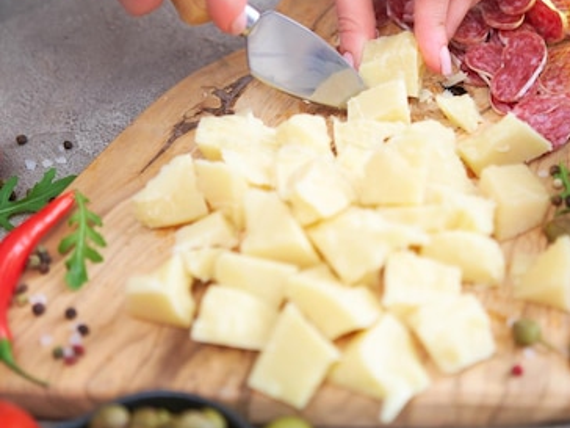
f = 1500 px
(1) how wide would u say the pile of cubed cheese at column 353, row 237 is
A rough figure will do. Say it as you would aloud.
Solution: Eight inches.
